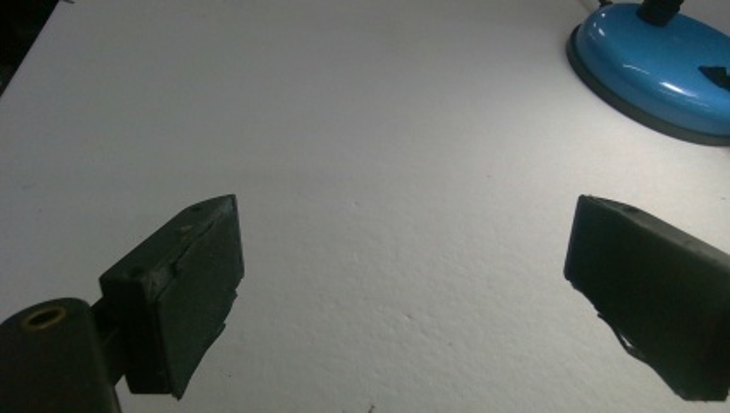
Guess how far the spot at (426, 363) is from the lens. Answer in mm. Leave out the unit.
129
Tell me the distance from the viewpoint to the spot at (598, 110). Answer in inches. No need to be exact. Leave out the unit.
10
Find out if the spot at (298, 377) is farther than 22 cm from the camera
Nope
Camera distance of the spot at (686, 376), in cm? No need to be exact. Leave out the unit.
6
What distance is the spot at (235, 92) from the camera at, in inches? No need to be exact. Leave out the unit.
8
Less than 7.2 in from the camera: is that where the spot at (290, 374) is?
Yep
